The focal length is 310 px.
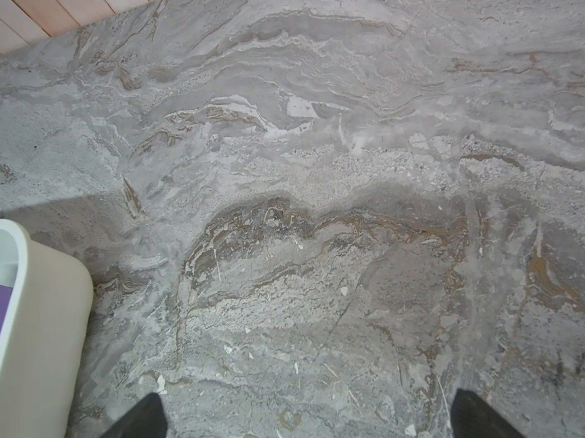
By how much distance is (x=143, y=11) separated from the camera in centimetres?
43.8

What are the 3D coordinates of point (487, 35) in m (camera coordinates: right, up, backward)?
(0.162, 0.141, -0.248)

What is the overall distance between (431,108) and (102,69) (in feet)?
1.338

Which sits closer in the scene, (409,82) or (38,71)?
(409,82)

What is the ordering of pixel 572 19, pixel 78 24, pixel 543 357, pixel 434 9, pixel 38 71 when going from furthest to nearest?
1. pixel 78 24
2. pixel 38 71
3. pixel 434 9
4. pixel 572 19
5. pixel 543 357

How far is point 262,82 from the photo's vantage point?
12.34 inches

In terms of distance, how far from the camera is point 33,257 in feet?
0.755

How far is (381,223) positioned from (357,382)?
10.4 cm

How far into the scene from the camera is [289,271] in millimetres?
234

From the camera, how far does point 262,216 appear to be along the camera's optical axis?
259mm

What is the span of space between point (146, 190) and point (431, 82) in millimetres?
277

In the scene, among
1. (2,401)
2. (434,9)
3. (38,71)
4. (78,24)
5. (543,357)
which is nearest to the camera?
(543,357)

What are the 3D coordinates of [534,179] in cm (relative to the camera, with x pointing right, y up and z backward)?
(16.5, 2.5, -19.6)

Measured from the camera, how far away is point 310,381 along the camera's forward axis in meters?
0.200

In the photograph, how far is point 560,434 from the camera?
5.79 inches

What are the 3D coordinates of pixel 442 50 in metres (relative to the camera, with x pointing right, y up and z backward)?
(0.129, 0.133, -0.257)

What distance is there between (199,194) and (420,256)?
0.652ft

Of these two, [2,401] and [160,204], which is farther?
[160,204]

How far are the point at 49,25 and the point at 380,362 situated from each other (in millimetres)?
668

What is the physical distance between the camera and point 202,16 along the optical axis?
15.25 inches

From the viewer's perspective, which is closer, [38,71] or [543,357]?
[543,357]

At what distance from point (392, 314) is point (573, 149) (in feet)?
0.526

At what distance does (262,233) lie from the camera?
25.4 cm
